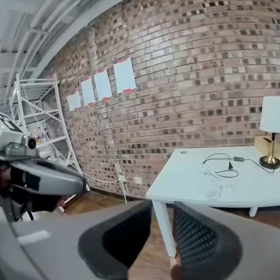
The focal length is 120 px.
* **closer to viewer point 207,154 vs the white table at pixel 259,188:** white table at pixel 259,188
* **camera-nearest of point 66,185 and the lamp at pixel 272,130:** point 66,185
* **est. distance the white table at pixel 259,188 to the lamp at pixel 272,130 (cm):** 29.3
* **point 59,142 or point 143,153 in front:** point 143,153
